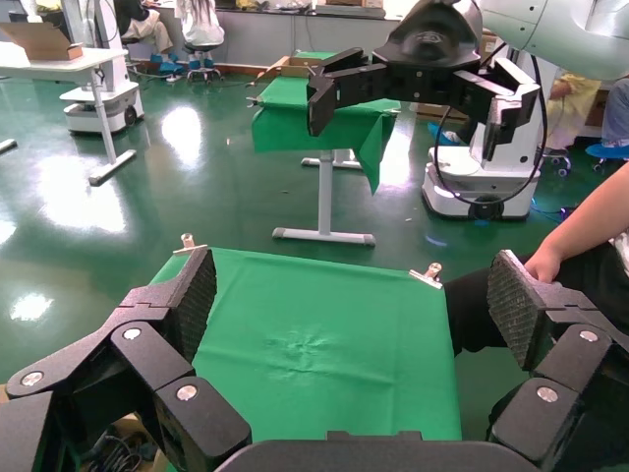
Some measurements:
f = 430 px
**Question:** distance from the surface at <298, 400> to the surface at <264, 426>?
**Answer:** 0.06m

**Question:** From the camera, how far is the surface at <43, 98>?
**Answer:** 4.03m

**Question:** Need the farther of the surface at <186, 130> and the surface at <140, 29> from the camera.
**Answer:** the surface at <140, 29>

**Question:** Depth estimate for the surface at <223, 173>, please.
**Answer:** 2.85m

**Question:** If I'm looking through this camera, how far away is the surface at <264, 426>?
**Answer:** 0.60m

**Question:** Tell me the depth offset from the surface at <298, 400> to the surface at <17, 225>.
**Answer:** 1.63m

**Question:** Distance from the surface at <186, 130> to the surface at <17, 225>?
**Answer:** 1.56m

